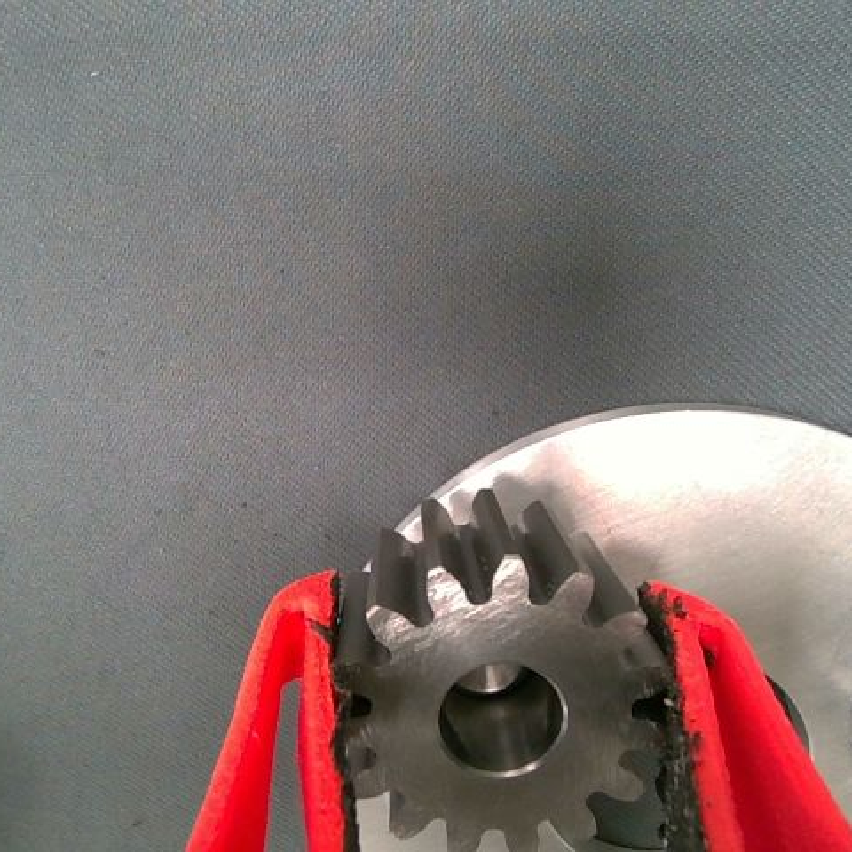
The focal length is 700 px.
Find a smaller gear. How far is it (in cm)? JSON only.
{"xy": [503, 709], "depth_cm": 8.9}
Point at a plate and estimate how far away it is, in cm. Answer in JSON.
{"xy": [725, 517], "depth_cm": 12.5}
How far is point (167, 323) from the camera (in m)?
0.126
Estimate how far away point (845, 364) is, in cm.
12.4
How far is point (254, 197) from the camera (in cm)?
12.0
